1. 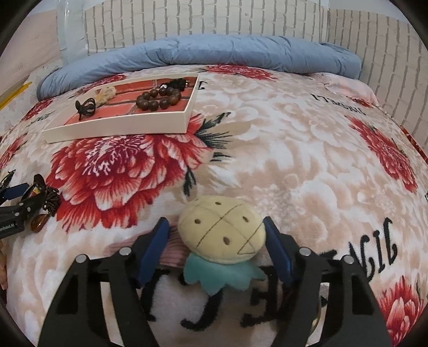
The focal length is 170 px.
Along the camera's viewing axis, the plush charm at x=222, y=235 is 4 inches out.
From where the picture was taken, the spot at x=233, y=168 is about 7 inches away.
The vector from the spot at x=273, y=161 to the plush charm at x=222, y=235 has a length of 5 inches.
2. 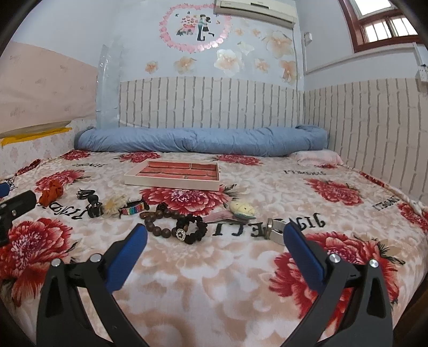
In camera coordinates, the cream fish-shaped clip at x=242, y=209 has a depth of 14 inches.
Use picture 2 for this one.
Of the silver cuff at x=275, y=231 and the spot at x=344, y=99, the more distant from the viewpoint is the spot at x=344, y=99.
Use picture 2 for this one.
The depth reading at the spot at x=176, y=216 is 14 inches.
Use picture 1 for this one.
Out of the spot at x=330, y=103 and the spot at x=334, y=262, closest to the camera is the spot at x=334, y=262.
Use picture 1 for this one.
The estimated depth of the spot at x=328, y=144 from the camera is 8 inches.
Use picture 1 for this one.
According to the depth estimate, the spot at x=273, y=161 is 7 inches from the camera.
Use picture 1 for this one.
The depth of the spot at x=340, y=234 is 5 inches.
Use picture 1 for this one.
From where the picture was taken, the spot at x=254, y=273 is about 4 inches away.
